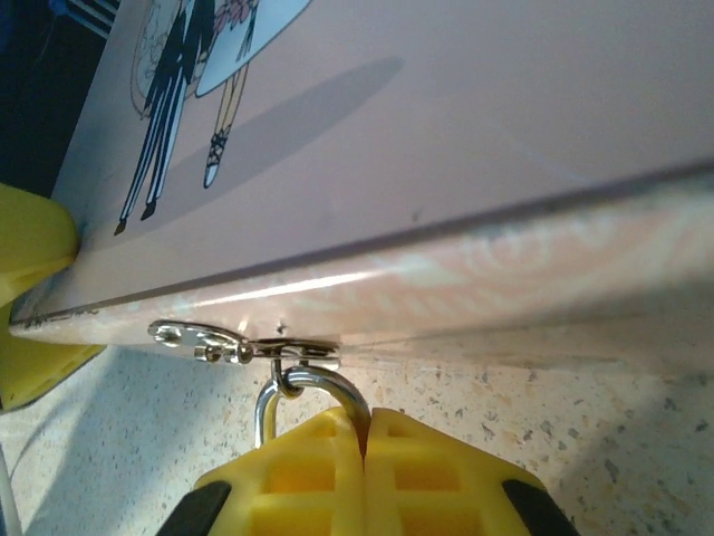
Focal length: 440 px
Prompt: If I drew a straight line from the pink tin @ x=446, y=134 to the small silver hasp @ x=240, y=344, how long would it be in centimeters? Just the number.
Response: 5.4

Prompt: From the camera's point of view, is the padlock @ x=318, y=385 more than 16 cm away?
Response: no

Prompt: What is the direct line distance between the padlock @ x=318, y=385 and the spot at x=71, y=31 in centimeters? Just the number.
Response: 70.0

